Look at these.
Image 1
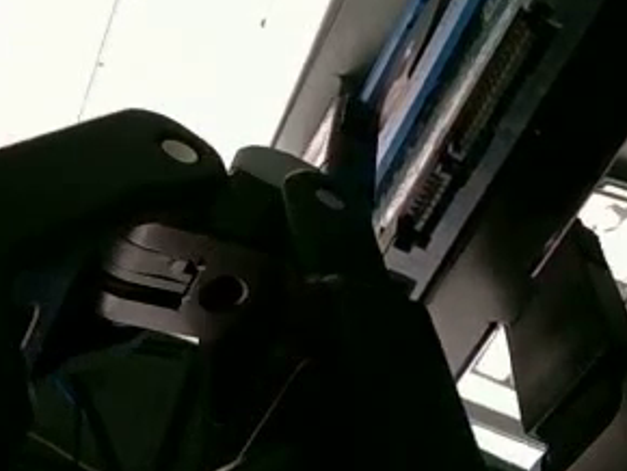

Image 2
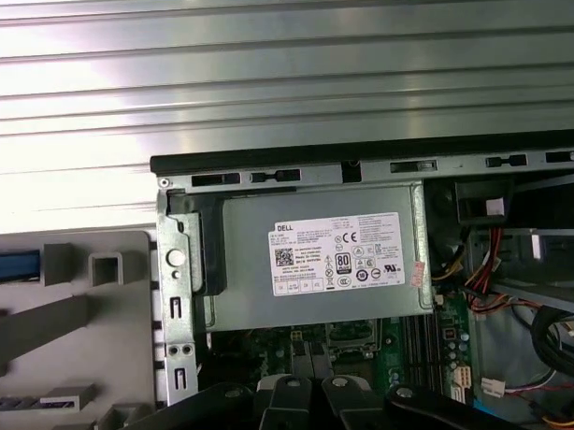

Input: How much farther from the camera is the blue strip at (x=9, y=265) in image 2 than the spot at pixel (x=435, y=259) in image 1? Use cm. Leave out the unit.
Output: 16.0
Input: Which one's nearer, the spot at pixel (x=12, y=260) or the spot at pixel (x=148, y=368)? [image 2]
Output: spot at pixel (x=12, y=260)
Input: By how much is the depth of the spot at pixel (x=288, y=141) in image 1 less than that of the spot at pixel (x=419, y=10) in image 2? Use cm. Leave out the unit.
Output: 10.2
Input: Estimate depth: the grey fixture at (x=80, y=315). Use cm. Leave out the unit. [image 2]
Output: 34.9
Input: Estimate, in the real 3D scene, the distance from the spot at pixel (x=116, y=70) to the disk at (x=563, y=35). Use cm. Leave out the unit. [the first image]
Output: 20.4
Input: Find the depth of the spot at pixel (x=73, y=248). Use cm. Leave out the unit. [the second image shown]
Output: 36.4
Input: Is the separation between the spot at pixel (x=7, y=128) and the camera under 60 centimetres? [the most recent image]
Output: Yes.
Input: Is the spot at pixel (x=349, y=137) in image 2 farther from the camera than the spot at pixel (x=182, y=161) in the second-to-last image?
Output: Yes.
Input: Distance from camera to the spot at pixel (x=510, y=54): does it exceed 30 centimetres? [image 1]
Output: No.
